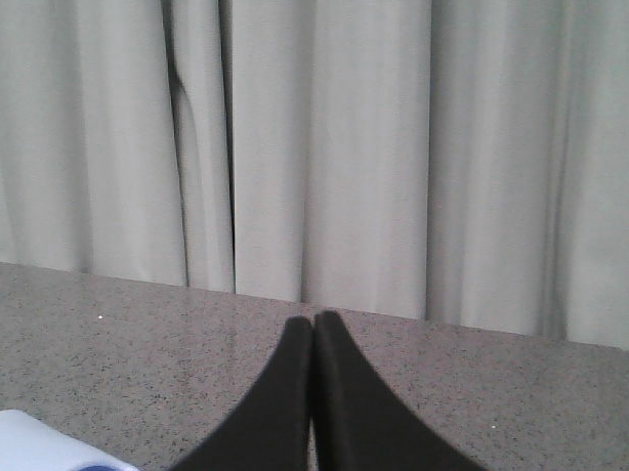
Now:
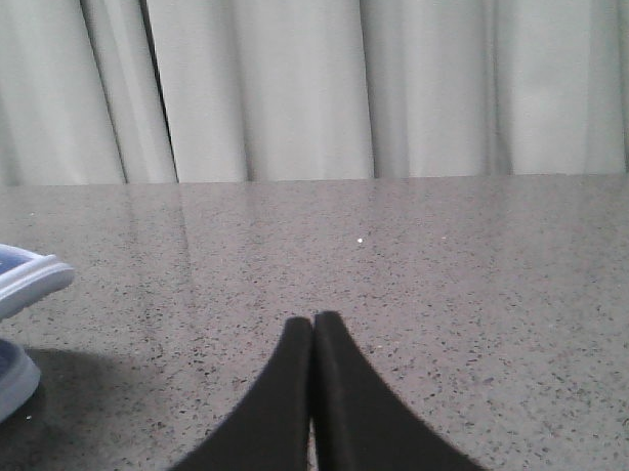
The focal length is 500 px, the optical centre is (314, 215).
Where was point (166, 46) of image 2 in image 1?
[245, 173]
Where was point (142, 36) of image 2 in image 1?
[225, 160]
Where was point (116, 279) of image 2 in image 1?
[173, 427]
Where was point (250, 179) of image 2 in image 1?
[303, 301]
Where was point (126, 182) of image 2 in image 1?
[187, 285]
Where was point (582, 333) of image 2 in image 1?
out of view
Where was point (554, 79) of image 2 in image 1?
[617, 256]
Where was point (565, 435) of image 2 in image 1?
out of view
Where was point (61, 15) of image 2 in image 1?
[156, 134]
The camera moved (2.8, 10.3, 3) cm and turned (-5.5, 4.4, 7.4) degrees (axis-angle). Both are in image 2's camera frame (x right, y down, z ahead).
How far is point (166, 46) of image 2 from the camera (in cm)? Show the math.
In image 1: (245, 173)
Lens distortion: small
Corrected for the turn = (245, 173) rotated by (5.5, -4.4, -7.4) degrees = (196, 135)
Parallax in y = 135 - 46 = 89 px
Pixels from centre = 135 - 215 = -80 px
Depth = (focal length × move down - pixels from centre × move ahead) / parallax = (500 × 10.3 - (-80) × 3) / 89 = (5150 - (-240)) / 89 = 5390 / 89 = 60.6 cm
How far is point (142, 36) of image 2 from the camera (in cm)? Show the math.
In image 1: (225, 160)
Lens distortion: small
Corrected for the turn = (225, 160) rotated by (5.5, -4.4, -7.4) degrees = (173, 124)
Parallax in y = 124 - 36 = 88 px
Pixels from centre = 124 - 215 = -91 px
Depth = (focal length × move down - pixels from centre × move ahead) / parallax = (500 × 10.3 - (-91) × 3) / 88 = (5150 - (-273)) / 88 = 5423 / 88 = 61.6 cm
